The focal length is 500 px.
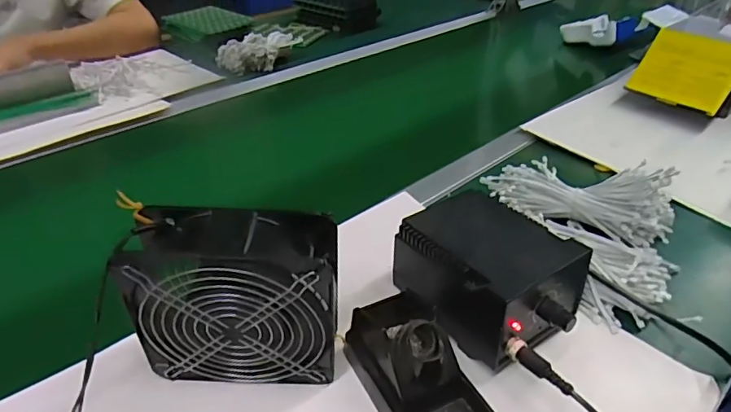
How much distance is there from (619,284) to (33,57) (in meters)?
0.941

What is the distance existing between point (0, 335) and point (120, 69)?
52.0 cm

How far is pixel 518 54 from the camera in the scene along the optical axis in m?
1.971

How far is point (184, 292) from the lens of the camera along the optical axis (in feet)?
1.132

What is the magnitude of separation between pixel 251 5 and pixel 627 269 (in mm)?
1686

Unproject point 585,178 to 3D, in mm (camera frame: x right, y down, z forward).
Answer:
(298, -37, 676)

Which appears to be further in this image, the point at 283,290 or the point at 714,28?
the point at 714,28

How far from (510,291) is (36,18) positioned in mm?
1090

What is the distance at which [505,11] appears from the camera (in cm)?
129.4

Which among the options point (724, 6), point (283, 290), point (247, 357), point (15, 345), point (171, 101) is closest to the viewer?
point (283, 290)

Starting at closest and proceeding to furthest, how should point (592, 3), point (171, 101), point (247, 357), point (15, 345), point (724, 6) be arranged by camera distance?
point (247, 357), point (15, 345), point (171, 101), point (724, 6), point (592, 3)

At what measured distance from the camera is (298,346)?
1.254ft

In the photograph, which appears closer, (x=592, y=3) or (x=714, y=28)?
(x=714, y=28)

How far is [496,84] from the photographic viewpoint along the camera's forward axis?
1.450 meters

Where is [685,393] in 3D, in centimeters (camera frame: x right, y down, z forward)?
(27.2, 16.0, 42.5)

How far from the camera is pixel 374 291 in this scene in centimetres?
50.5

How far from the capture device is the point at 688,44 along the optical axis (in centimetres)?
79.2

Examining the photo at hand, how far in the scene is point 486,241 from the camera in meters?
0.450

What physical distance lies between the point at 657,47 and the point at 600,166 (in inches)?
11.25

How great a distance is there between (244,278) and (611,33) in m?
0.972

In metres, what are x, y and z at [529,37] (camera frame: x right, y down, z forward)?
(0.623, -0.641, 1.896)

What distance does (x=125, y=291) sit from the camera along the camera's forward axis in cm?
35.7
